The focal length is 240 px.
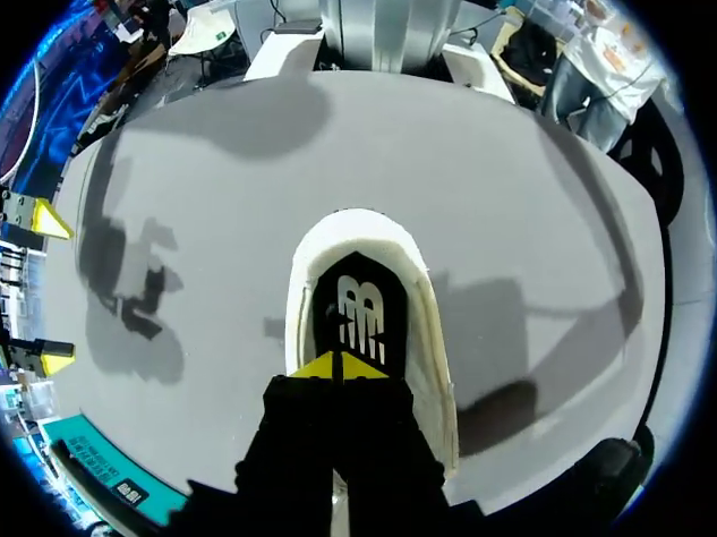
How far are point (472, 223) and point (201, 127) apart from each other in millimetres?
336

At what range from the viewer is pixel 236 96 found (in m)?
0.22

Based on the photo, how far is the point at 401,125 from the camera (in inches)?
8.54

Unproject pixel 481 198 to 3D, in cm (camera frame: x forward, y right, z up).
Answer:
(20.8, 12.2, 6.8)

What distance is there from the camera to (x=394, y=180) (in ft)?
0.68

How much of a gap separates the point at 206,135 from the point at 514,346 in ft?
1.35

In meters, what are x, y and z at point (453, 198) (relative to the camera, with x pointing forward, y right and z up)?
(0.207, 0.090, 0.065)

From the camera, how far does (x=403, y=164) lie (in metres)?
0.21

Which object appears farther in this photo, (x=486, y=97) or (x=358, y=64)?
(x=358, y=64)

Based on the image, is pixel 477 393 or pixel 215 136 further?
pixel 215 136

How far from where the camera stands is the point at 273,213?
0.20m

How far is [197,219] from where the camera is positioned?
20.2cm

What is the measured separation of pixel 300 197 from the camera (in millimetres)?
205

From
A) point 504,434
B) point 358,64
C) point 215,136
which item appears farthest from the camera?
point 358,64

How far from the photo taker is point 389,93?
0.734 feet

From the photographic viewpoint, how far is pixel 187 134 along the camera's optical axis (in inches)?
8.51

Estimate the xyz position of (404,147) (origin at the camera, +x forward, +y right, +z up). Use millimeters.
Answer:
(213, 47, 119)

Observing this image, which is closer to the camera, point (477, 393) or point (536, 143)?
point (477, 393)

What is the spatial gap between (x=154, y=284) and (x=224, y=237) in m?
0.11

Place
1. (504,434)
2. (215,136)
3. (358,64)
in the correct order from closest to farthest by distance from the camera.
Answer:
(504,434), (215,136), (358,64)

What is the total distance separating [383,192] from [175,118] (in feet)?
1.07

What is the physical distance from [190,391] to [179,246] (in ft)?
0.51

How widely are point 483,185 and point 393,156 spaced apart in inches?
3.76
